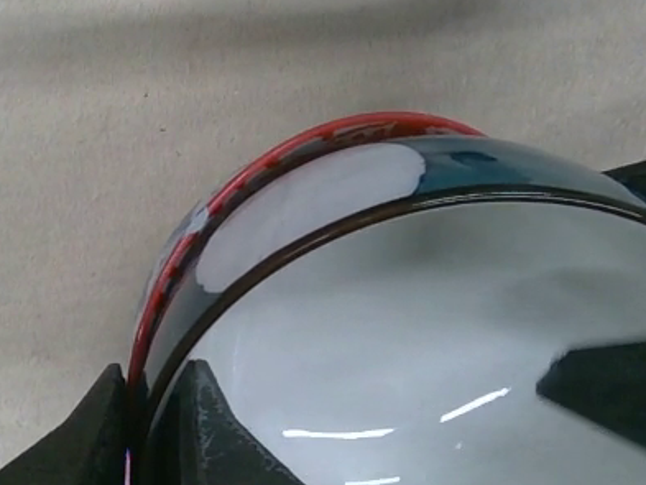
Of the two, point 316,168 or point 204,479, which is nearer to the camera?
point 204,479

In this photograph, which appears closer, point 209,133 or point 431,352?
point 431,352

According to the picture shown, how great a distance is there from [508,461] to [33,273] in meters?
0.130

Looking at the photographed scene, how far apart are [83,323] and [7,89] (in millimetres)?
69

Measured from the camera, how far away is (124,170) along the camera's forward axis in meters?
0.193

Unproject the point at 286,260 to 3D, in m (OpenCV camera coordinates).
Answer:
(-0.006, 0.003, 0.105)

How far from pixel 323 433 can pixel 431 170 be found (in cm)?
6.2

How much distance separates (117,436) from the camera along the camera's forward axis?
4.21 inches

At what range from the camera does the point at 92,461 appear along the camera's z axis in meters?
0.090

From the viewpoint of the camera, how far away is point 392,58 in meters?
0.213

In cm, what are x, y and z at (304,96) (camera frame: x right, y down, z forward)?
(-0.6, -4.2, 20.7)

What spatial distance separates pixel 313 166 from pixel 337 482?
67 mm

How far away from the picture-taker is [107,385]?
0.413ft

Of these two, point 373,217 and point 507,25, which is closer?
point 373,217

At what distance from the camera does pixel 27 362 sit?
0.193 m

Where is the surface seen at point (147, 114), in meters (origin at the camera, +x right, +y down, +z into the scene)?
(-0.049, -0.036, 0.193)

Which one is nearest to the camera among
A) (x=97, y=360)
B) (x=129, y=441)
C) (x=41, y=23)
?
(x=129, y=441)

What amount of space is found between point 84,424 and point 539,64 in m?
0.180

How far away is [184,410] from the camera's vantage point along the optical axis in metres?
0.112

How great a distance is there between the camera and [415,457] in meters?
0.154

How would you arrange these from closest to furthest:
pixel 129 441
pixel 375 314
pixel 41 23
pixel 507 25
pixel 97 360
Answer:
pixel 129 441, pixel 375 314, pixel 41 23, pixel 97 360, pixel 507 25

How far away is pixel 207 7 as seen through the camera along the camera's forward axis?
0.193m
